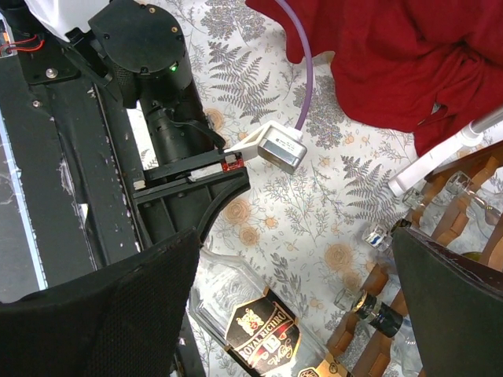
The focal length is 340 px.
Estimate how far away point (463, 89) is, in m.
0.596
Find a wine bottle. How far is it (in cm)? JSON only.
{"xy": [241, 313], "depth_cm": 29.4}
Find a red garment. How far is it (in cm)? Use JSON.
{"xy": [452, 53], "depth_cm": 58.4}
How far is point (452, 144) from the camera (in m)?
0.578
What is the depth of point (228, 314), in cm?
29.6
